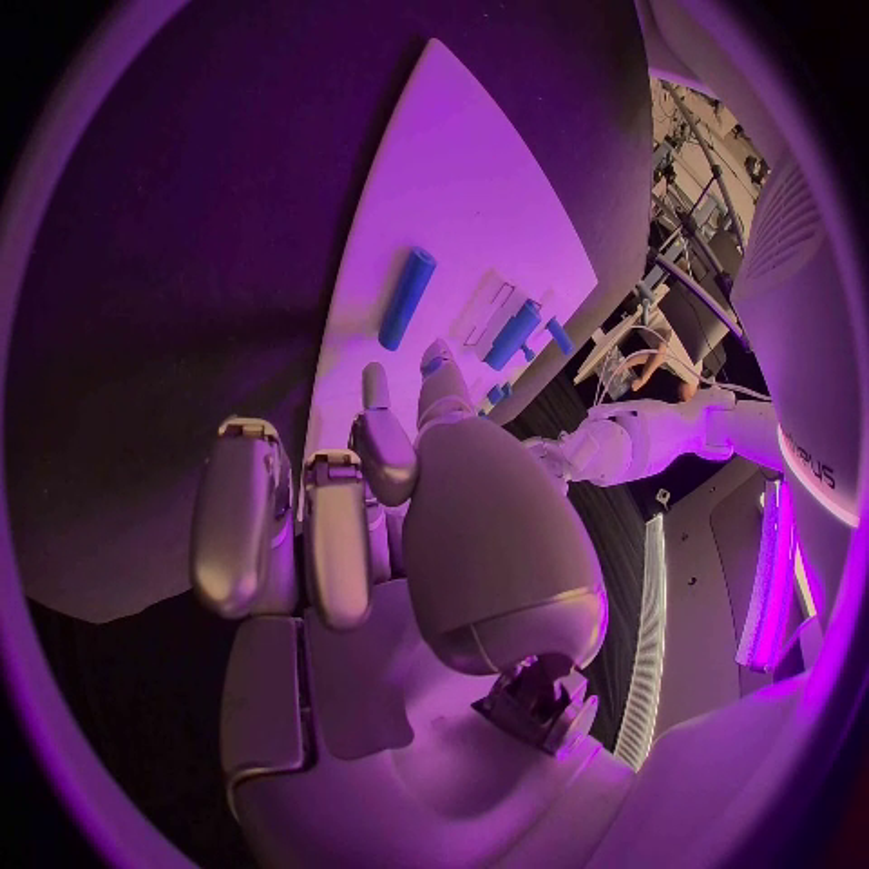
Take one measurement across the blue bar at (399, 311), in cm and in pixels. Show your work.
Actual size ≈ 5.0 cm
Opposite edges: (384, 348), (425, 252)
Size in the image = √((425 − 384)² + (348 − 252)²) = 104 px
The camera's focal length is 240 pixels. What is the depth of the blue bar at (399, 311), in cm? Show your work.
Depth = focal length × actual size / size in the image = 240 × 5.0 / 104 = 11.5 cm
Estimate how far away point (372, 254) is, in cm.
10.2
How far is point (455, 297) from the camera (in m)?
0.163
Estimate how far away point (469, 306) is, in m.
0.181
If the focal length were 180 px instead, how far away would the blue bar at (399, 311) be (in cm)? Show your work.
Depth = focal length × actual size / size in the image = 180 × 5.0 / 104 = 8.7 cm
